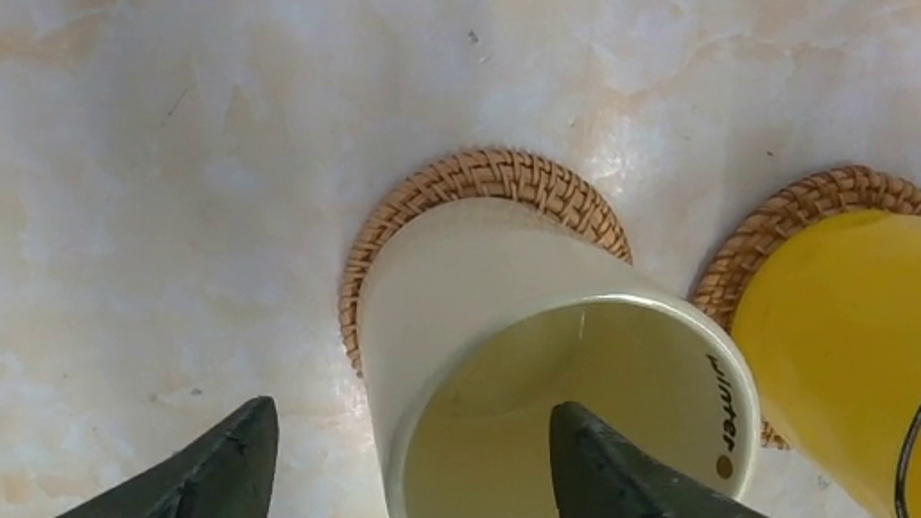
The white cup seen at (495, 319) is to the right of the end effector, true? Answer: yep
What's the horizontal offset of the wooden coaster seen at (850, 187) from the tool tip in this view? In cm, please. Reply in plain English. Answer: The arm's lateral step to align the jaws with the wooden coaster seen at (850, 187) is 14.7 centimeters right.
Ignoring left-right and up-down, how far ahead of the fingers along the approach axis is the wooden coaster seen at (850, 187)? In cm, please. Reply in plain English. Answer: The fingertips would draw level with the wooden coaster seen at (850, 187) after a forward move of 10.8 centimeters.
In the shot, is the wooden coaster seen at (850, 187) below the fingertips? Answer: Nope.
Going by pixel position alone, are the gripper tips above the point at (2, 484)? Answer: Yep.
